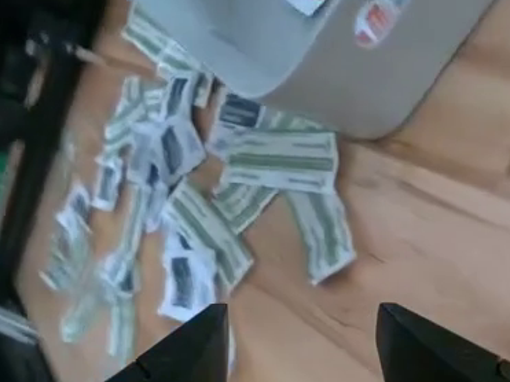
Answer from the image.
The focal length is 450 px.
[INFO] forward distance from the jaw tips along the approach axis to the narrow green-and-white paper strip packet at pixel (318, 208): 5 inches
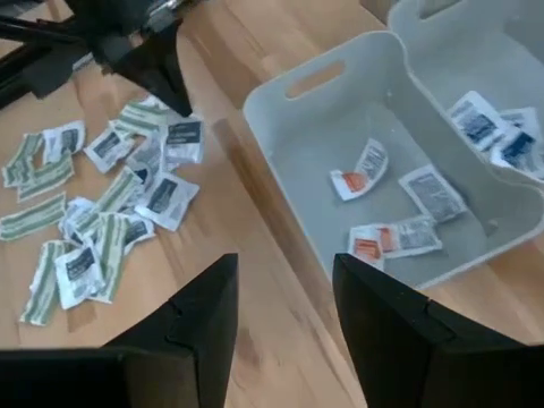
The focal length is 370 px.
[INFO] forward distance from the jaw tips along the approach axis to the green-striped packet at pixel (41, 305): 8 inches
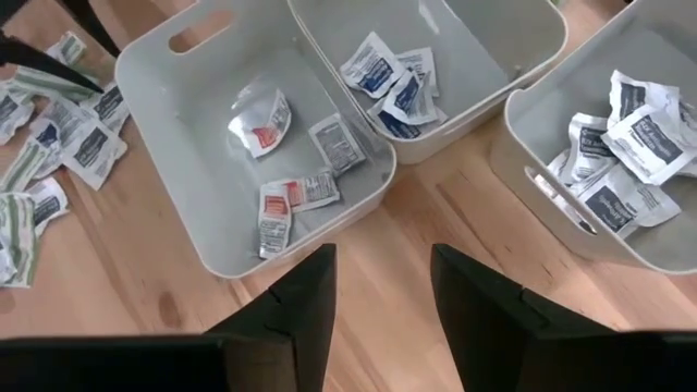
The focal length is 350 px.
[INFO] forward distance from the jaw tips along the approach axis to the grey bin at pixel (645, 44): 9 inches
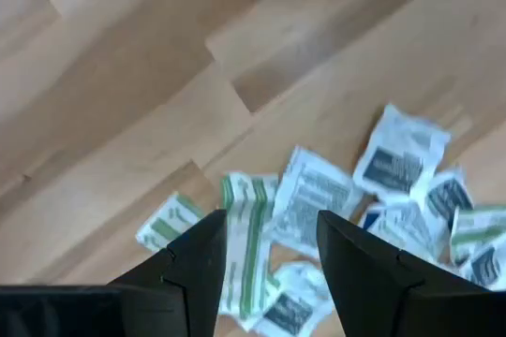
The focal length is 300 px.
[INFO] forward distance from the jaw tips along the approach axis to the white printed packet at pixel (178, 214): 2 inches
